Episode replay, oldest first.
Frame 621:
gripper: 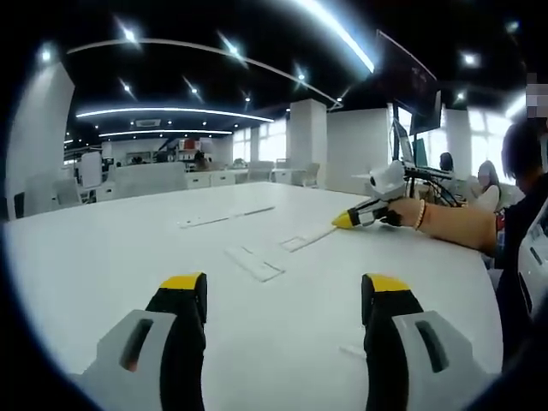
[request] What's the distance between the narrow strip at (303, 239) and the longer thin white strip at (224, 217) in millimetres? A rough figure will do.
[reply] About 239 millimetres.
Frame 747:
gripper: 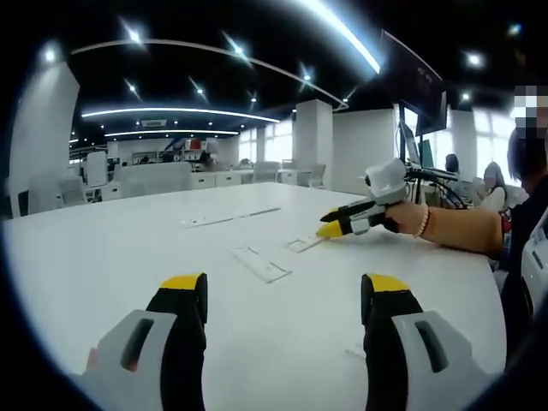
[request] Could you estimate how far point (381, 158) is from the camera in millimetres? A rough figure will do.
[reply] Around 4060 millimetres.
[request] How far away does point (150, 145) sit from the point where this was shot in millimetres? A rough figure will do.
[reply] Estimated at 4819 millimetres.
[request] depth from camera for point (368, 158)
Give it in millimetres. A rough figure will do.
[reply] It's 4311 millimetres away.
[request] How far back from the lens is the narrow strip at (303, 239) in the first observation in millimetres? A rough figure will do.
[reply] It's roughly 343 millimetres from the lens.
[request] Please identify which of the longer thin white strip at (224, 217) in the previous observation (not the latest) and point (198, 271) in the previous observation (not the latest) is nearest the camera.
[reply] Point (198, 271) in the previous observation (not the latest).
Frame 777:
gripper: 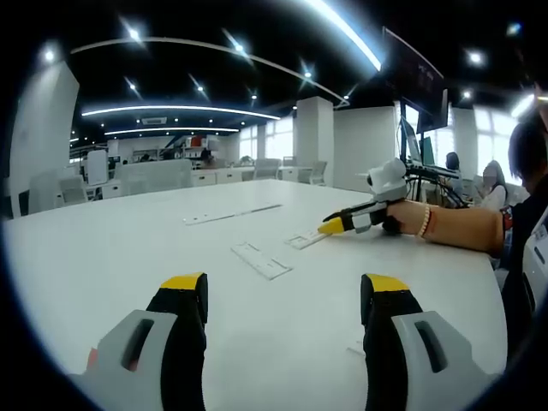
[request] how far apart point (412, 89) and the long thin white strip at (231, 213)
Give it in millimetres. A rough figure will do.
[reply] It's about 4476 millimetres.
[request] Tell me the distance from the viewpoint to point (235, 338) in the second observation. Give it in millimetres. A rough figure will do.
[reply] It's roughly 117 millimetres from the lens.
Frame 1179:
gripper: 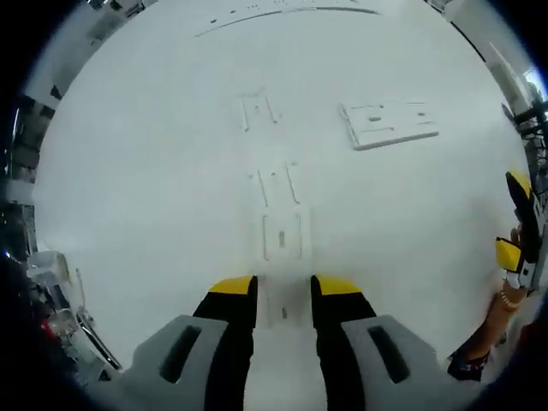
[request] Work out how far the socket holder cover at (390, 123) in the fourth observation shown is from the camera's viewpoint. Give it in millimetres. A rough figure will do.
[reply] About 127 millimetres from the camera.
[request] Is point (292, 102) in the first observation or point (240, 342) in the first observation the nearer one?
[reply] Looks like point (240, 342) in the first observation.
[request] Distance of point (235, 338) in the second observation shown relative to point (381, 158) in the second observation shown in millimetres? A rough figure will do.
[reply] 4868 millimetres or so.
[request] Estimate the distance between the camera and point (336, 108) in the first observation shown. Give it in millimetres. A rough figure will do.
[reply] Close to 4672 millimetres.
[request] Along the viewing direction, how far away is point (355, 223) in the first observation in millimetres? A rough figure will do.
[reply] Roughly 366 millimetres from the viewpoint.
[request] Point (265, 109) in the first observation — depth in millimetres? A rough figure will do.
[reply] 5077 millimetres from the camera.
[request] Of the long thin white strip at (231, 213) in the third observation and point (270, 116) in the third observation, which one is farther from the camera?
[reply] point (270, 116) in the third observation
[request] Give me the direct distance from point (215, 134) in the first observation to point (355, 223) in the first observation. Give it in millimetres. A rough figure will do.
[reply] Approximately 6352 millimetres.
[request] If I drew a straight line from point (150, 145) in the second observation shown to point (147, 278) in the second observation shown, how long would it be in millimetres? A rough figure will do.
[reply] My estimate is 6682 millimetres.
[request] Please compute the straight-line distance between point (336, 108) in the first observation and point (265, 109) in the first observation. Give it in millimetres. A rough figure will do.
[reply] Around 2132 millimetres.
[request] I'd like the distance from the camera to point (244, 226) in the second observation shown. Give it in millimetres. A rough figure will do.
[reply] Somewhere near 414 millimetres.
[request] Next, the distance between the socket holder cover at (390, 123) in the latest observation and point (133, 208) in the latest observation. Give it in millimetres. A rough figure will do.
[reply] It comes to 259 millimetres.
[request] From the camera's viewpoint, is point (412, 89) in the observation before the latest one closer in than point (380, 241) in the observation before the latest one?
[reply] nope
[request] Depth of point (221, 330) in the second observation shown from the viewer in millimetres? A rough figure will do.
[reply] 125 millimetres from the camera.
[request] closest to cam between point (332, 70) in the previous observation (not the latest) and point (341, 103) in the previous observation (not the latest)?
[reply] point (332, 70) in the previous observation (not the latest)
